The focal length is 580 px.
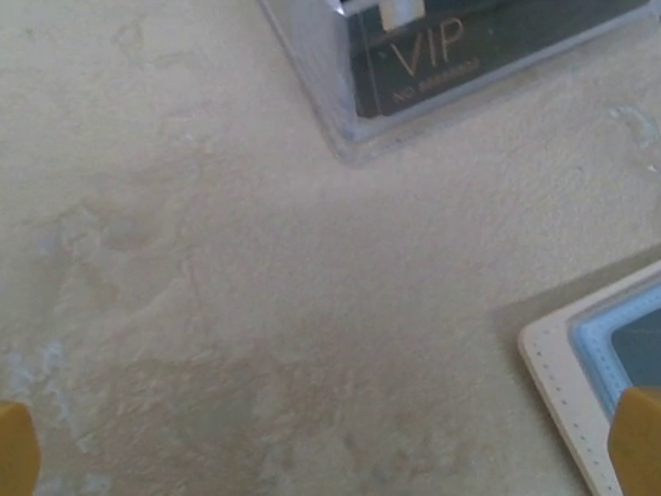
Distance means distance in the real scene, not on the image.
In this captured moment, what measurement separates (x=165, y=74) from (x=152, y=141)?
20 mm

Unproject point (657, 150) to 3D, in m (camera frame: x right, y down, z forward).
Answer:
(0.091, -0.027, 0.162)

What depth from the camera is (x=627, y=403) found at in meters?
0.093

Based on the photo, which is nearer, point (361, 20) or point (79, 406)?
point (361, 20)

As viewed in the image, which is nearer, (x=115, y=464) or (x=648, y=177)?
(x=115, y=464)

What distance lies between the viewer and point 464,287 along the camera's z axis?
0.151 meters

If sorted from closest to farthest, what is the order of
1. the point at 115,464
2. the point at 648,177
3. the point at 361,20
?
1. the point at 361,20
2. the point at 115,464
3. the point at 648,177

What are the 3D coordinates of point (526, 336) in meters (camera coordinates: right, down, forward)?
(0.049, 0.022, 0.149)

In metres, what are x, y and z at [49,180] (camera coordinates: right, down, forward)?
(-0.074, -0.018, 0.149)

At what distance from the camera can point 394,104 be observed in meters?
0.146

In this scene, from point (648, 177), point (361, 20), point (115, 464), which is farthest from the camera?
point (648, 177)

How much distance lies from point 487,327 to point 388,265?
0.029 meters

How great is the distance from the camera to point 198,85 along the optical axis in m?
0.156

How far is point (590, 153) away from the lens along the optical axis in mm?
160

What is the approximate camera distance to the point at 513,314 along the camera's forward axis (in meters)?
0.151

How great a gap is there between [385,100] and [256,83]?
1.50 inches

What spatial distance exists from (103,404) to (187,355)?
0.023 metres

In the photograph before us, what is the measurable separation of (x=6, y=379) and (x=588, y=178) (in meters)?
0.159

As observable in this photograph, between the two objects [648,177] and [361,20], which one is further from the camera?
[648,177]

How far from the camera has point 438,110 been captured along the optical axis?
159mm

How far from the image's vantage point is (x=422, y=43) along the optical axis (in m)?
0.135

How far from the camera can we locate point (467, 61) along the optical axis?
146mm

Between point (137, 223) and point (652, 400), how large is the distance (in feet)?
0.388
